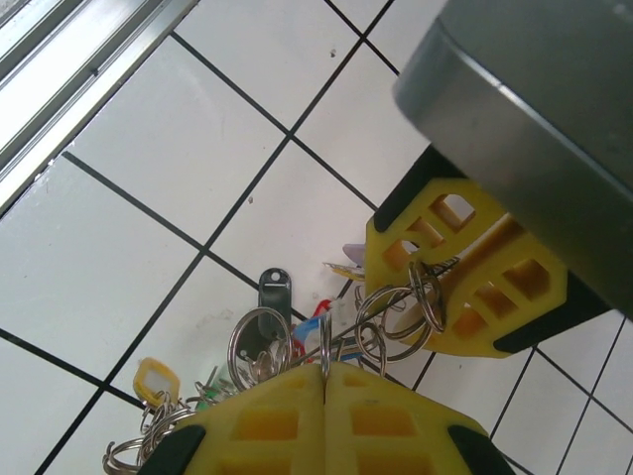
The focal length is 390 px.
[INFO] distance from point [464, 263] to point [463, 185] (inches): 1.0
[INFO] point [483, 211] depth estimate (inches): 3.9
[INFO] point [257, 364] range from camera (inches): 10.5
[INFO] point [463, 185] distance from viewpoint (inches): 3.9
